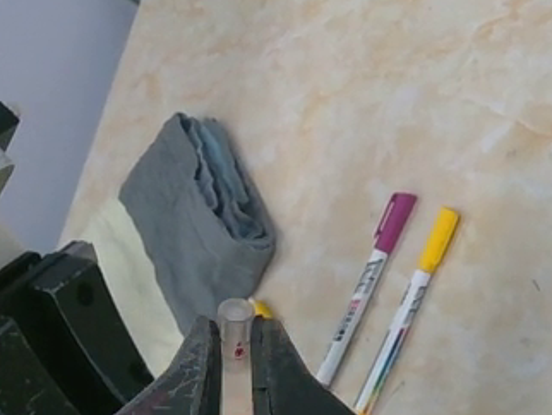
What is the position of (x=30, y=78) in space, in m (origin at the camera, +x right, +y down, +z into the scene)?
(-0.304, -0.159, 0.830)

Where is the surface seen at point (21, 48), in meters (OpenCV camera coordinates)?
(-0.311, -0.193, 0.823)

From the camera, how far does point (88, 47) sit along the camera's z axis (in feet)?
2.898

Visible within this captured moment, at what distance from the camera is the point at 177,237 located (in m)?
0.551

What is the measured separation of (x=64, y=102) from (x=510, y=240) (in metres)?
0.645

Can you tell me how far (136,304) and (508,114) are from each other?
338mm

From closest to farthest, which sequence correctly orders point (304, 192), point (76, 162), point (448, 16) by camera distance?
point (448, 16) < point (304, 192) < point (76, 162)

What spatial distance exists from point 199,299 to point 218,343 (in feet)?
1.299

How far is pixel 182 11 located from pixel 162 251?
32.5cm

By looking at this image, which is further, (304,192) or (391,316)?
(304,192)

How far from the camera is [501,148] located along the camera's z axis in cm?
40.5

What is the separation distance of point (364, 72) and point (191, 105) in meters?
0.222

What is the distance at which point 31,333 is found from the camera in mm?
207

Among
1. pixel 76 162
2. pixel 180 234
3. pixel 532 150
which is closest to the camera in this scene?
pixel 532 150

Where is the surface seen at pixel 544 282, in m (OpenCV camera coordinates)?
(0.142, 0.040, 0.357)

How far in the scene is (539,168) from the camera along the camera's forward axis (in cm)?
38.3

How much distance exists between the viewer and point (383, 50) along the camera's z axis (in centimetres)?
50.8

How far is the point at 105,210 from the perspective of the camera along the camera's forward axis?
63.9cm

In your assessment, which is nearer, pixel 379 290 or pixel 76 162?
pixel 379 290

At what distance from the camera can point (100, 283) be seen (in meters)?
0.218

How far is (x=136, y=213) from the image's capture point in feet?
1.985

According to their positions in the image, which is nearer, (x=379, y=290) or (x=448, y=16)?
(x=379, y=290)

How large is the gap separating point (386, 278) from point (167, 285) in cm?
20.2
